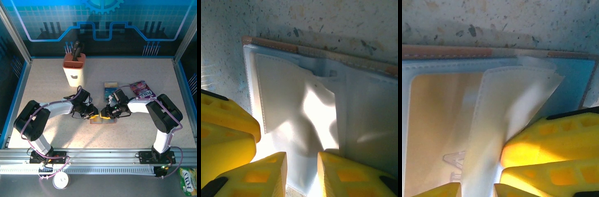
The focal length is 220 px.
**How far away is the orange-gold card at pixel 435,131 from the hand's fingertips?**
roughly 3.2 centimetres

